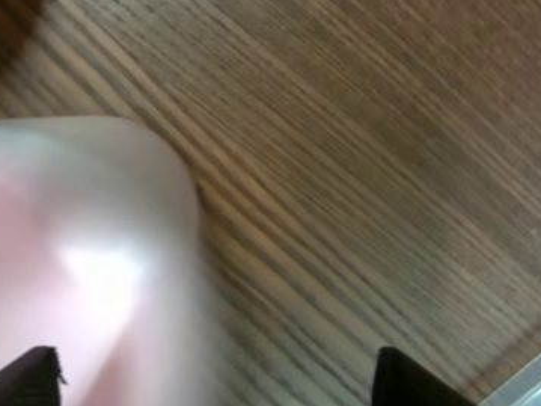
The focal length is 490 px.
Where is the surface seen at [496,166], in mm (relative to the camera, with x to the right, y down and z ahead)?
(72, -12, 164)

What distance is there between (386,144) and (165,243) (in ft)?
0.257

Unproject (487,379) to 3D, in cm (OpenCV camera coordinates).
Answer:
(7.8, 6.4, 18.6)

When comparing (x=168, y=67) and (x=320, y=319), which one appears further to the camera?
(x=320, y=319)

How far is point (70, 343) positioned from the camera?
165mm

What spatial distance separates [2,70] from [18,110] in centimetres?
1.3

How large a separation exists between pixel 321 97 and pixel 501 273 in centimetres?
8.7

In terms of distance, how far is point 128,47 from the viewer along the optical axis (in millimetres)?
144

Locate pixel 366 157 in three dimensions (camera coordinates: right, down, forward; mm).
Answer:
(30, -14, 160)

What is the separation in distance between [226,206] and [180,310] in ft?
0.134

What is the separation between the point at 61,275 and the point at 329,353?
9.7 cm

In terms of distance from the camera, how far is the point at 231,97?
15.1cm

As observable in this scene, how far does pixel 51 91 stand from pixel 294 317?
11.0cm

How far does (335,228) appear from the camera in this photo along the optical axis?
0.165m

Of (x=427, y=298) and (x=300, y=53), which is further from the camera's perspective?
(x=427, y=298)

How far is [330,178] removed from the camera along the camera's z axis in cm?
16.1

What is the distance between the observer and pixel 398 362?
8.7cm

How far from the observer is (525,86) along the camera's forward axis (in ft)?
0.518

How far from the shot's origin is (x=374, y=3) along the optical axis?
5.80 inches

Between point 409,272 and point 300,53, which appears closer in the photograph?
point 300,53

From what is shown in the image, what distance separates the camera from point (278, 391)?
0.180m
